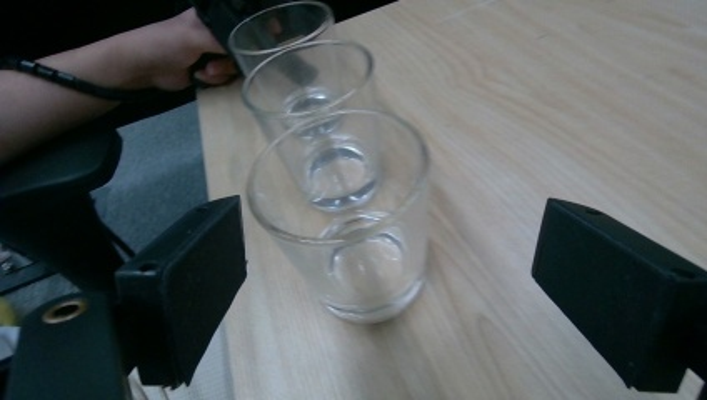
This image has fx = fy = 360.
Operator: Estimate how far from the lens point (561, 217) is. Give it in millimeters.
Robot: 88 millimeters, roughly.
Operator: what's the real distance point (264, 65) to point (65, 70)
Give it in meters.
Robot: They're about 0.243 meters apart.
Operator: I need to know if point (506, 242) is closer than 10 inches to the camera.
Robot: Yes.
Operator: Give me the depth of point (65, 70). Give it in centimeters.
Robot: 32.5 centimeters from the camera.
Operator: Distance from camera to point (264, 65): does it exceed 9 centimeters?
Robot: Yes.
